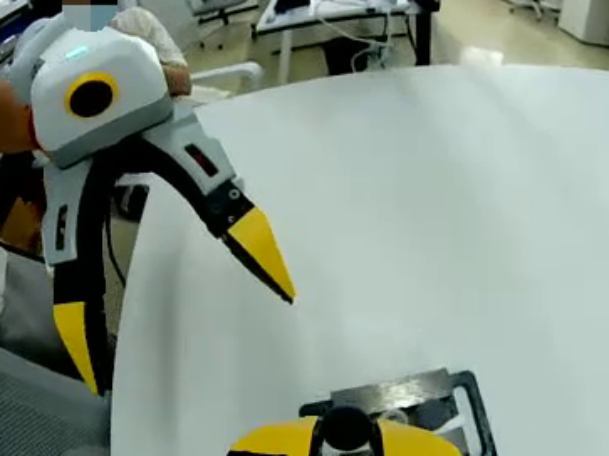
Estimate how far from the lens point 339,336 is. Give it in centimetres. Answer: 28.6 centimetres
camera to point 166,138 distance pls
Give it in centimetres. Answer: 19.1 centimetres
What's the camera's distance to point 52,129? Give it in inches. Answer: 5.6 inches
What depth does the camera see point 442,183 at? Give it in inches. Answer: 14.7 inches
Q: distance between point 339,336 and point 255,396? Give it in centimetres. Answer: 8.6 centimetres
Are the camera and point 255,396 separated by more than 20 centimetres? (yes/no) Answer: Yes
